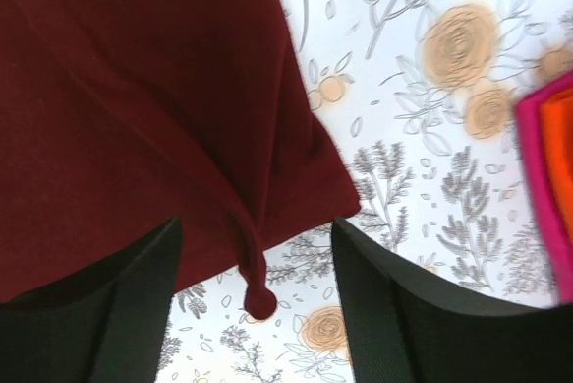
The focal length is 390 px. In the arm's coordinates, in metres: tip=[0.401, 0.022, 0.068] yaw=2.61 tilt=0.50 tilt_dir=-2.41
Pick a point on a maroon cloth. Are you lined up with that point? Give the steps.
Maroon cloth: pixel (124, 92)
Where the gripper would land: (243, 182)
Gap right in the image ≈ -0.050 m
Gap up in the image ≈ 0.044 m
Image right, in the arm's axes = (cos(yaw), sin(yaw)) = (cos(2.61), sin(2.61)) = (-0.862, 0.507)
Image up, in the arm's axes = (-sin(yaw), cos(yaw)) = (-0.507, -0.862)
Move = gap right · image right + gap up · image up = -0.050 · (-0.862, 0.507) + 0.044 · (-0.507, -0.862) = (0.021, -0.063) m
Goal = tip + move = (0.401, 0.022) + (0.021, -0.063) = (0.422, -0.041) m
Distance to move = √(0.021² + (-0.063)²) = 0.066 m
Lined up (within 0.02 m)? 0.066 ≥ 0.02, so no
